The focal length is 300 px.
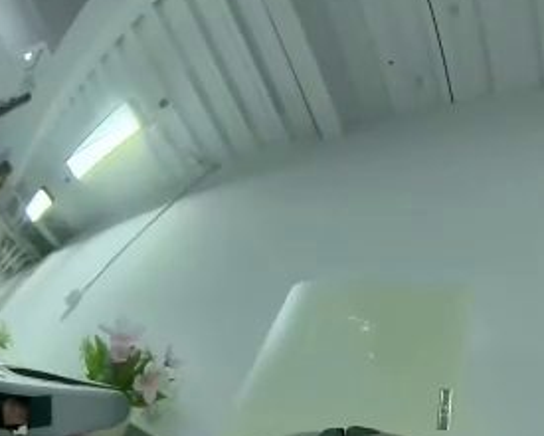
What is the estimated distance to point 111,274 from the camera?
1340 mm

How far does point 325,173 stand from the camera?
1.072m

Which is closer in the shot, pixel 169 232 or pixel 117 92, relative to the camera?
pixel 169 232

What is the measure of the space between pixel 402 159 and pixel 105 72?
90.90 inches

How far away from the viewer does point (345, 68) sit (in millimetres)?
1398

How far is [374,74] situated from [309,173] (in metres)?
0.659

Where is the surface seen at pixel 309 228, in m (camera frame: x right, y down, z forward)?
(0.098, 0.028, 0.788)

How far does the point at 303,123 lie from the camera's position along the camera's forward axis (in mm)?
1662

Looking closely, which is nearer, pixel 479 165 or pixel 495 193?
pixel 495 193

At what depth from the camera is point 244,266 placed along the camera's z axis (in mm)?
777

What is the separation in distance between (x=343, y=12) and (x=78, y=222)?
3752 millimetres

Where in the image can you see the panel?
[359,349]

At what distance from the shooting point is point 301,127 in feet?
5.524

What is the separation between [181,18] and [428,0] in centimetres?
133.8

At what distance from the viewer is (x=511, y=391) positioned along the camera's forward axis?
234 mm

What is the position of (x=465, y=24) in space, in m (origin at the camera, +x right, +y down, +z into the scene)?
(0.765, -0.874, 1.027)

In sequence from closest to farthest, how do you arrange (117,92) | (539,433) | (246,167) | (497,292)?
1. (539,433)
2. (497,292)
3. (246,167)
4. (117,92)

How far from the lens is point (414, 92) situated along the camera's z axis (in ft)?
4.277
